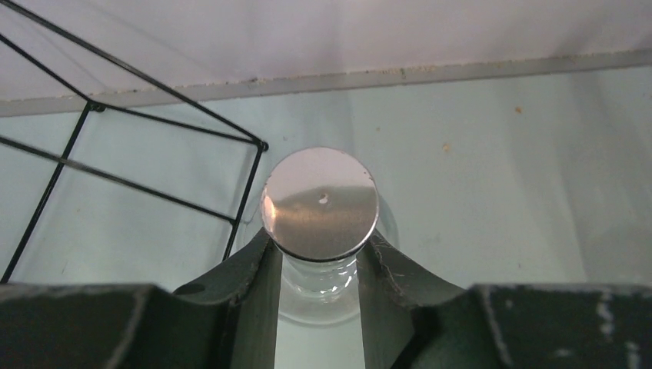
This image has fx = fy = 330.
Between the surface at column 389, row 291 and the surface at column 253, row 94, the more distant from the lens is the surface at column 253, row 94.
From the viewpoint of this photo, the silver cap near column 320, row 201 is 3.5 inches away.
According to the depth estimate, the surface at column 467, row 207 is 13.0 inches from the camera.
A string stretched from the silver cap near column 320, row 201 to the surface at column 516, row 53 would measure 15.9 inches.
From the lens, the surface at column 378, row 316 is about 3.8 inches away.
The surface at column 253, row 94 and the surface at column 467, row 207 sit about 10.4 inches from each other.
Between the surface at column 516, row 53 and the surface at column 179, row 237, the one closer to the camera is the surface at column 179, row 237.
